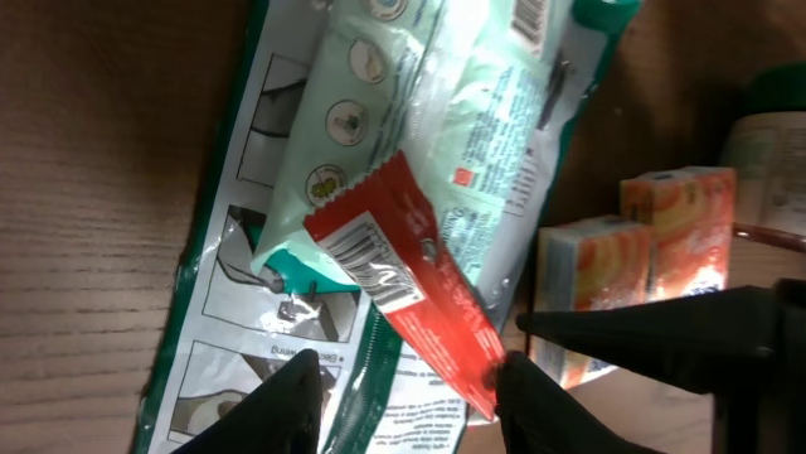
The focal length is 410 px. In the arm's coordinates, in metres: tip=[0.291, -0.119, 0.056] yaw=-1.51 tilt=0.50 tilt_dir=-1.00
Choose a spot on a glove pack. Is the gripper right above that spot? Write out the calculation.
Glove pack: at (228, 317)
Spot straight below the gripper: (336, 292)
Offset right in the image: about -0.035 m
Offset up in the image: about -0.005 m
Image right, in the arm's axes = (cos(yaw), sin(yaw)) = (cos(-1.51), sin(-1.51)) = (0.061, -0.998)
Image up, in the arm's axes = (-sin(yaw), cos(yaw)) = (0.998, 0.061)
Move = offset right * image right + offset up * image up = -0.035 * (0.061, -0.998) + (-0.005) * (0.998, 0.061) = (-0.007, 0.035) m
Goal = tip + move = (0.291, -0.119) + (-0.007, 0.035) = (0.284, -0.084) m
Distance to move = sqrt((-0.007)^2 + 0.035^2) = 0.036 m
Lined up (within 0.02 m)? 0.036 >= 0.02, so no
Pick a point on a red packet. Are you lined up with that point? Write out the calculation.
Red packet: at (431, 293)
Spot straight below the gripper: (336, 292)
Offset right in the image: about 0.019 m
Offset up in the image: about 0.008 m
Image right, in the arm's axes = (cos(yaw), sin(yaw)) = (cos(-1.51), sin(-1.51)) = (0.061, -0.998)
Image up, in the arm's axes = (-sin(yaw), cos(yaw)) = (0.998, 0.061)
Move = offset right * image right + offset up * image up = 0.019 * (0.061, -0.998) + 0.008 * (0.998, 0.061) = (0.009, -0.018) m
Goal = tip + move = (0.291, -0.119) + (0.009, -0.018) = (0.300, -0.137) m
Distance to move = sqrt(0.009^2 + (-0.018)^2) = 0.02012 m
Lined up (within 0.02 m)? 0.02012 >= 0.02, so no
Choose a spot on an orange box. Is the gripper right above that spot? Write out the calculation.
Orange box: at (642, 240)
Spot straight below the gripper: (336, 292)
Offset right in the image: about 0.138 m
Offset up in the image: about 0.008 m
Image right, in the arm's axes = (cos(yaw), sin(yaw)) = (cos(-1.51), sin(-1.51)) = (0.061, -0.998)
Image up, in the arm's axes = (-sin(yaw), cos(yaw)) = (0.998, 0.061)
Move = offset right * image right + offset up * image up = 0.138 * (0.061, -0.998) + 0.008 * (0.998, 0.061) = (0.016, -0.137) m
Goal = tip + move = (0.291, -0.119) + (0.016, -0.137) = (0.307, -0.256) m
Distance to move = sqrt(0.016^2 + (-0.137)^2) = 0.138 m
Lined up (within 0.02 m)? 0.138 >= 0.02, so no
